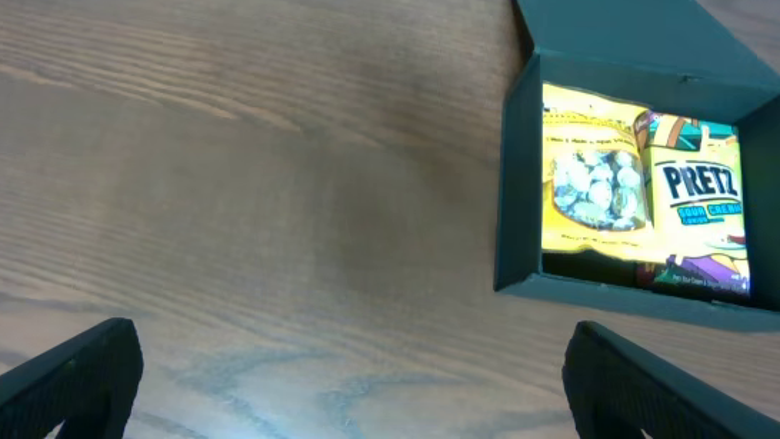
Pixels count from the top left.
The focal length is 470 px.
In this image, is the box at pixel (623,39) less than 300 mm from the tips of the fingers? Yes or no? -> no
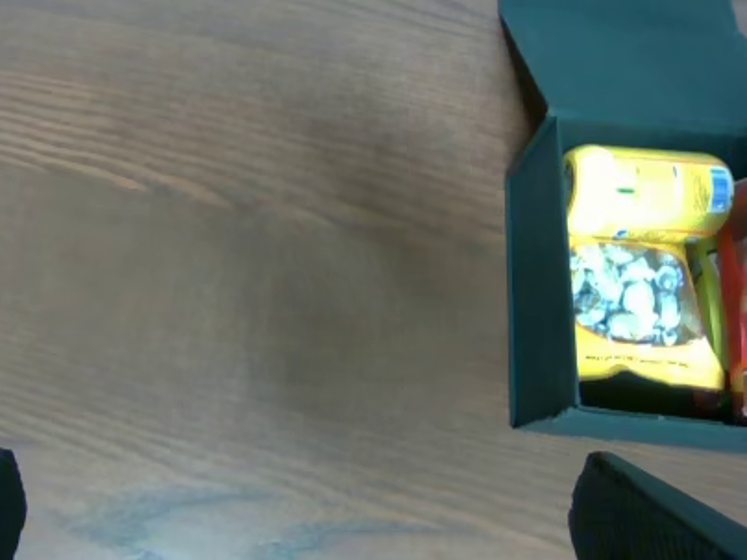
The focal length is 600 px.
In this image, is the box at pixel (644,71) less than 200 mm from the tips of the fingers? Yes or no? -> no
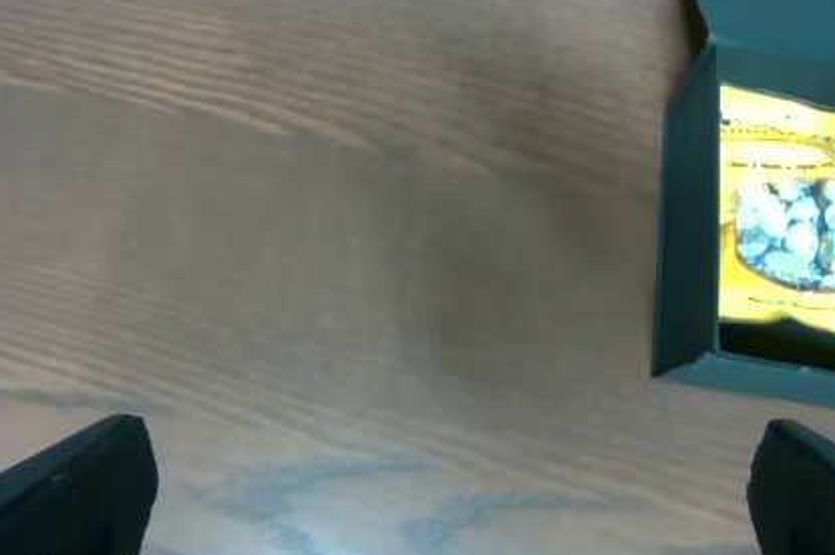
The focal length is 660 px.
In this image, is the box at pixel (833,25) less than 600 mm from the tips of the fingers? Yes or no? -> yes
